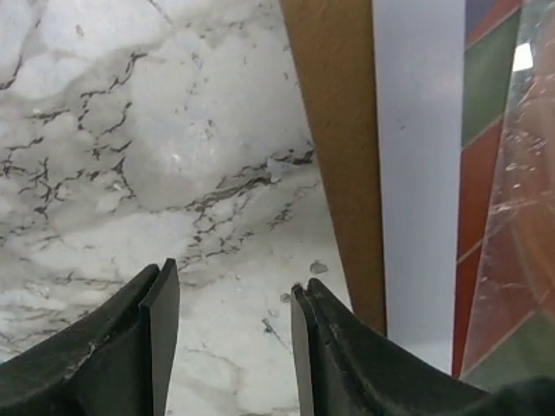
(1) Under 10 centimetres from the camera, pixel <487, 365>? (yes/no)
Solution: no
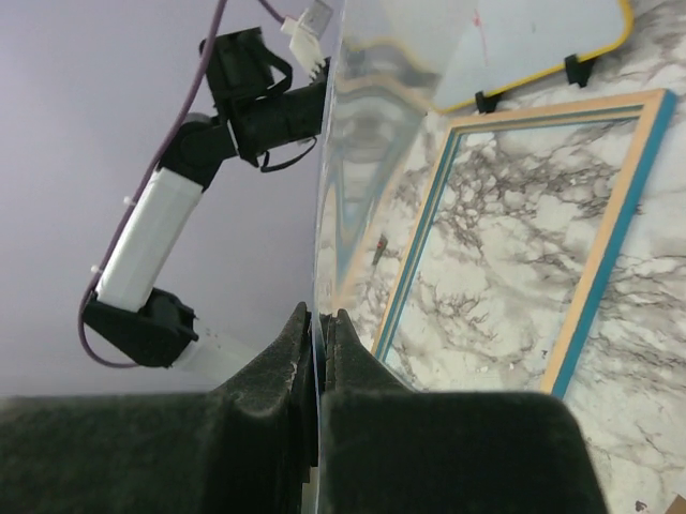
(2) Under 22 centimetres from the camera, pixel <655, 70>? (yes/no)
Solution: no
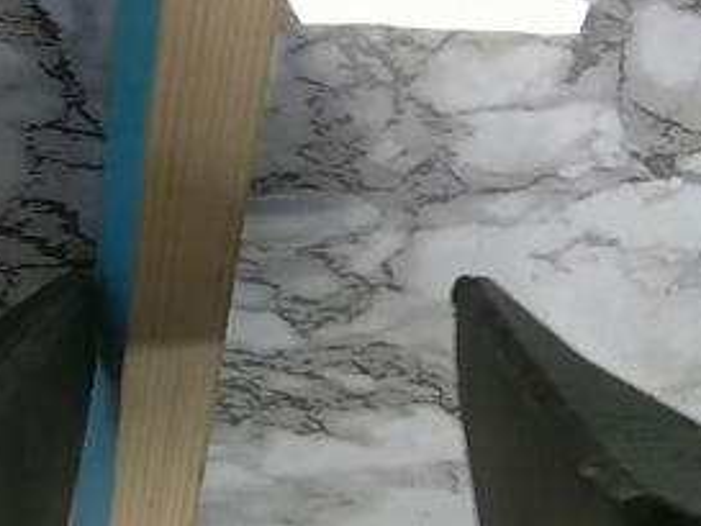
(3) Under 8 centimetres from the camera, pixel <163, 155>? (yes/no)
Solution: no
